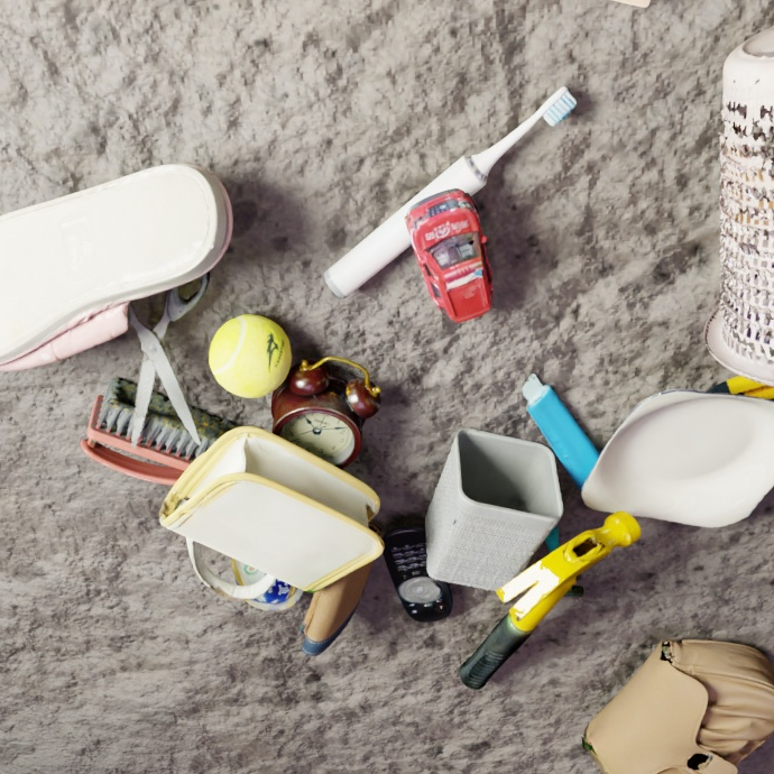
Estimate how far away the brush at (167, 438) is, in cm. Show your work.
Edge pixels: (95, 398), (209, 446)
Real span across the line of sight ≈ 10.6 cm
Apparent span = √((209 - 95)² + (446 - 398)²) = 124 px
Focal length ≈ 1030 px
Depth = focal length · real span / apparent span = 1030 · 10.6 / 124 = 88.0 cm
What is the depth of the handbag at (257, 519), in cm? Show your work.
Edge pixels: (187, 467), (374, 560)
Real span across the line of sight ≈ 17.7 cm
Apparent span = √((374 - 187)² + (560 - 467)²) = 209 px
Depth = focal length · real span / apparent span = 1030 · 17.7 / 209 = 87.2 cm
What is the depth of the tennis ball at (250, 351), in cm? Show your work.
Edge pixels: (250, 313), (250, 399)
Real span across the line of sight ≈ 6.7 cm
Apparent span = 399 - 313 = 86 px
Depth = focal length · real span / apparent span = 1030 · 6.7 / 86 = 80.2 cm
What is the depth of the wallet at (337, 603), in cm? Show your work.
Edge pixels: (362, 566), (317, 654)
Real span across the line of sight ≈ 9.3 cm
Apparent span = √((362 - 317)² + (654 - 566)²) = 99 px
Depth = focal length · real span / apparent span = 1030 · 9.3 / 99 = 96.8 cm
